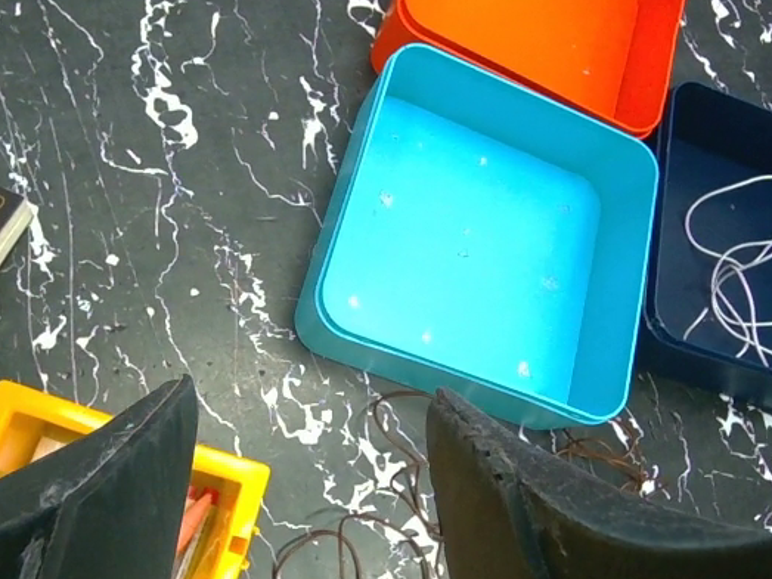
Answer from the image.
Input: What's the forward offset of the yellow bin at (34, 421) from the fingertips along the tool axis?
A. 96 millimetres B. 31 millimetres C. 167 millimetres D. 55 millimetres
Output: D. 55 millimetres
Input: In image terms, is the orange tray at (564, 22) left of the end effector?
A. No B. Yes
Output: A. No
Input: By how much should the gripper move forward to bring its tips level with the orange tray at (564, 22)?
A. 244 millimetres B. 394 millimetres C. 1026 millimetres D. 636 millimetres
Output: B. 394 millimetres
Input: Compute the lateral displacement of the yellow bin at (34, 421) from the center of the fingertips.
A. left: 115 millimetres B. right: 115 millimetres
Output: A. left: 115 millimetres
